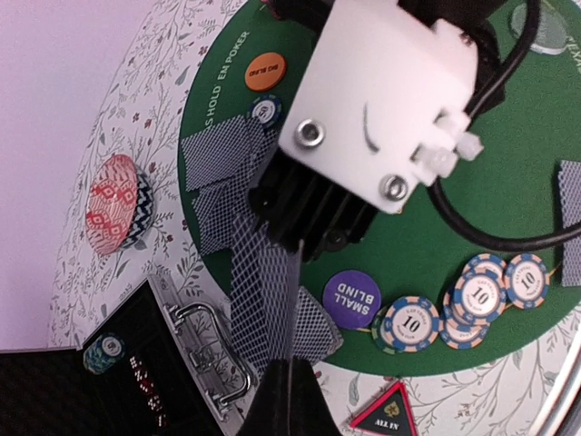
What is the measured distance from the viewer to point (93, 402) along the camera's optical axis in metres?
0.31

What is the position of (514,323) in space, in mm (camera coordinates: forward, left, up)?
(175, -165, -80)

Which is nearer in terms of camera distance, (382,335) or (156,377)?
(382,335)

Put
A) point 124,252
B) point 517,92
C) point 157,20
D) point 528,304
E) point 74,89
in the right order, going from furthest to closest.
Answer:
1. point 157,20
2. point 74,89
3. point 124,252
4. point 517,92
5. point 528,304

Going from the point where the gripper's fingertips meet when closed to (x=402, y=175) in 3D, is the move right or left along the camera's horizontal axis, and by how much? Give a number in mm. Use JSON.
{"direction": "right", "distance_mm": 29}

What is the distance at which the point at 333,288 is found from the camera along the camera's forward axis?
0.782ft

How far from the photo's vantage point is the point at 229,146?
1.004 feet

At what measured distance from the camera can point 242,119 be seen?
0.978 feet

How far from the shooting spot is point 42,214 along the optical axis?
431 millimetres

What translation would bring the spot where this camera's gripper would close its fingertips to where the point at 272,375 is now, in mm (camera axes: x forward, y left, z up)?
(-15, 5, 7)

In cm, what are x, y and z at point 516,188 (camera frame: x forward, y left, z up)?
(19.0, -17.2, 1.9)

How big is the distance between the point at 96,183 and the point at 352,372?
35.8cm

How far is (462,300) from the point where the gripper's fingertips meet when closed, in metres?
0.15

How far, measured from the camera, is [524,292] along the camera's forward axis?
169 millimetres

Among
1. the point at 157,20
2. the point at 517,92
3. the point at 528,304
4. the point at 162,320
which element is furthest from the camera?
the point at 157,20

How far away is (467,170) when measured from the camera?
0.21m

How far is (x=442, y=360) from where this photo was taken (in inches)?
7.63

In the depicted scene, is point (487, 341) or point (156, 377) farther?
point (156, 377)

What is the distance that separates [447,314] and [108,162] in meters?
0.38

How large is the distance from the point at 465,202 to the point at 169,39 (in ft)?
1.53

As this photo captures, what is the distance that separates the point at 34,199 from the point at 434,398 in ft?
2.02

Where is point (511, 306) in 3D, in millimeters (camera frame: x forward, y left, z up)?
(179, -163, -68)

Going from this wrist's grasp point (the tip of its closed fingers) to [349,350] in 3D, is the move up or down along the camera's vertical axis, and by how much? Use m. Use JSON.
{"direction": "down", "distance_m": 0.057}

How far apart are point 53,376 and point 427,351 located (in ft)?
1.43

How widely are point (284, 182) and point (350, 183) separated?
0.02 m

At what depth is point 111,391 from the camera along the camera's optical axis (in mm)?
318

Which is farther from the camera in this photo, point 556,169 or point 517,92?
point 517,92
